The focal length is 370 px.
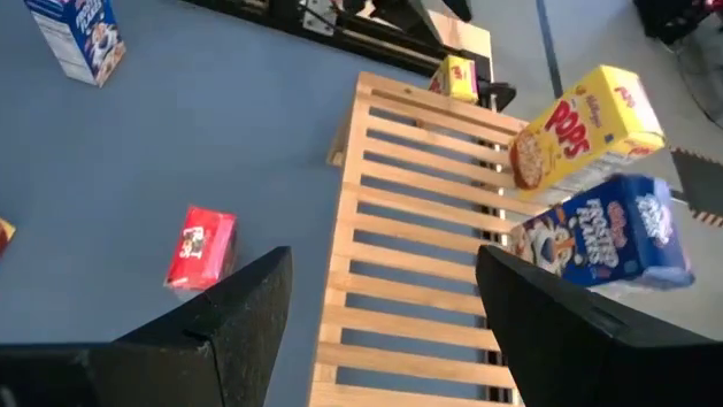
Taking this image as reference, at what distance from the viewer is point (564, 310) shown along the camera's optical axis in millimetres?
69

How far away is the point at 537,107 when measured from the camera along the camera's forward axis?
203.5cm

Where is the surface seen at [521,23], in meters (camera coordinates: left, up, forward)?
(-1.003, 1.130, 2.341)

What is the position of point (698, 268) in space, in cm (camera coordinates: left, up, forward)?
(-169.3, -32.6, 187.8)

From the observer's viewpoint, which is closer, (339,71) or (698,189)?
(339,71)

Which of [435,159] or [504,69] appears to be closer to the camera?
[435,159]

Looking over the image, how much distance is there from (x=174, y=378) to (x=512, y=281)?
71 mm

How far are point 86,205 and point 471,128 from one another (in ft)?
1.44

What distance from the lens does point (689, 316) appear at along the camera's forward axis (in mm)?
1726

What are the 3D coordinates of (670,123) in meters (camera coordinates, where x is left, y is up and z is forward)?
(-1.949, 0.503, 2.351)

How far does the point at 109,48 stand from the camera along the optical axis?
0.47m

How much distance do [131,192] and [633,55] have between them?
3211 mm

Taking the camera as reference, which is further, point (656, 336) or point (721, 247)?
point (721, 247)

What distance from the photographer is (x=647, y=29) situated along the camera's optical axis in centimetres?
275.8

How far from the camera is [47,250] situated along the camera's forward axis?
1.277 ft

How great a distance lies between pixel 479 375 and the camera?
29.9 cm

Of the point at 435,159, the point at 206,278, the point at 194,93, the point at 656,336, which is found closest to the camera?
the point at 656,336

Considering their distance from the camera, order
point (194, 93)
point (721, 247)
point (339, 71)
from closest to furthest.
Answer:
point (194, 93) < point (339, 71) < point (721, 247)

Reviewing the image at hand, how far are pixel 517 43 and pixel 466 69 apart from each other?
2.05 meters

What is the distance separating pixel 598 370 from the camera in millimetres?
62

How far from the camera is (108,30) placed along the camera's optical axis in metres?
0.46

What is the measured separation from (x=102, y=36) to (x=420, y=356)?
512mm

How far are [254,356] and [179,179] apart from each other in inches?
17.32
